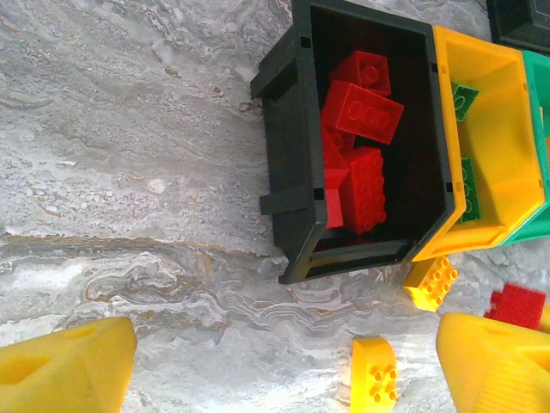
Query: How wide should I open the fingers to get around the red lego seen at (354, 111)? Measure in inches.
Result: 1.2 inches
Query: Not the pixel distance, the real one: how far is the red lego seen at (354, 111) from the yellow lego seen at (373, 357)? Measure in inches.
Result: 7.7 inches
